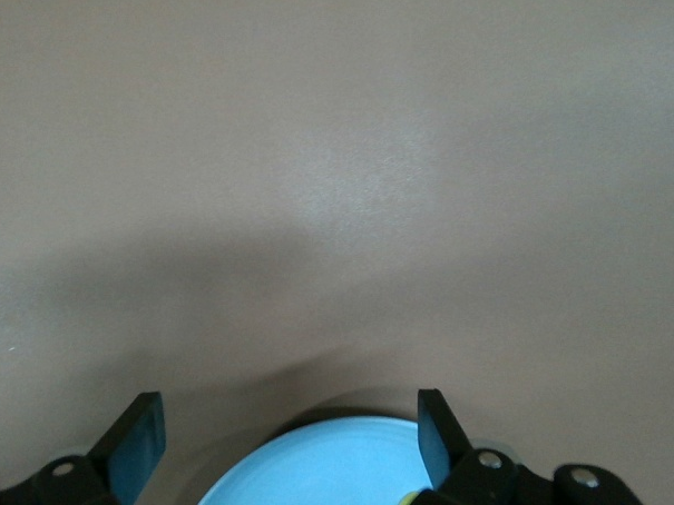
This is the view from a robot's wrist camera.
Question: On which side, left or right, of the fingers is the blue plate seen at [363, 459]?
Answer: right

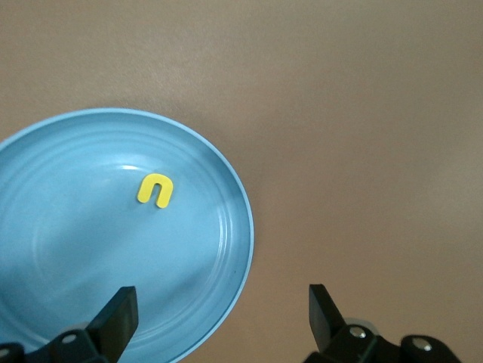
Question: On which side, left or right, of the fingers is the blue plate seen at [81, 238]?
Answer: left

